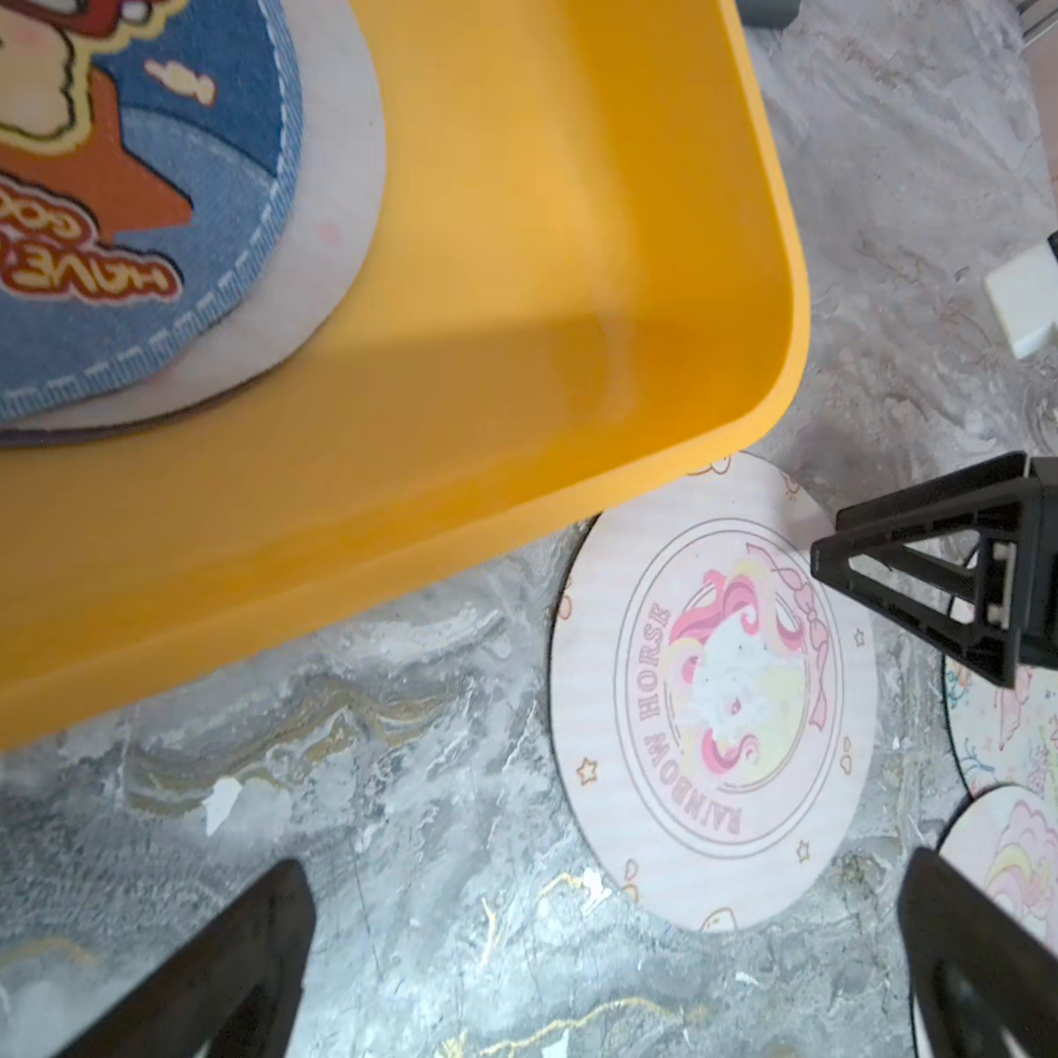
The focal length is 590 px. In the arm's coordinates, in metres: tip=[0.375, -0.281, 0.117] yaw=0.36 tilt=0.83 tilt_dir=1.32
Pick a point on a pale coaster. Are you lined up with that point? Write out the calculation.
Pale coaster: at (335, 230)
Spot straight below the gripper: (435, 768)
Gap right in the picture ~ -0.040 m
Gap up in the picture ~ 0.142 m
Picture right, in the arm's axes = (cos(yaw), sin(yaw)) = (cos(0.36), sin(0.36)) = (0.936, 0.352)
Picture up, in the arm's axes = (-sin(yaw), cos(yaw)) = (-0.352, 0.936)
Move = gap right * picture right + gap up * picture up = -0.040 * (0.936, 0.352) + 0.142 * (-0.352, 0.936) = (-0.087, 0.119) m
Goal = tip + move = (0.375, -0.281) + (-0.087, 0.119) = (0.288, -0.162) m
Distance to move = sqrt((-0.087)**2 + 0.119**2) = 0.147 m
Lined up (within 0.02 m)? 0.147 >= 0.02, so no
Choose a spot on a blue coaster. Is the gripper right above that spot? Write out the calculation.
Blue coaster: at (4, 200)
Spot straight below the gripper: (435, 768)
Gap right in the picture ~ -0.104 m
Gap up in the picture ~ 0.121 m
Picture right, in the arm's axes = (cos(yaw), sin(yaw)) = (cos(0.36), sin(0.36)) = (0.936, 0.352)
Picture up, in the arm's axes = (-sin(yaw), cos(yaw)) = (-0.352, 0.936)
Move = gap right * picture right + gap up * picture up = -0.104 * (0.936, 0.352) + 0.121 * (-0.352, 0.936) = (-0.140, 0.077) m
Goal = tip + move = (0.375, -0.281) + (-0.140, 0.077) = (0.235, -0.204) m
Distance to move = sqrt((-0.140)**2 + 0.077**2) = 0.160 m
Lined up (within 0.02 m)? 0.160 >= 0.02, so no
